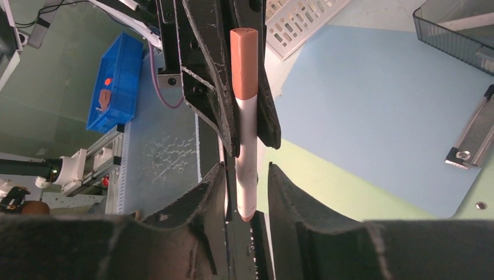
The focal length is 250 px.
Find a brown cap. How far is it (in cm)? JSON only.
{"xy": [244, 36], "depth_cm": 10.8}
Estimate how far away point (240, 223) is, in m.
0.449
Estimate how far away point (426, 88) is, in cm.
31.5
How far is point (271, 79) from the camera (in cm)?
50.0
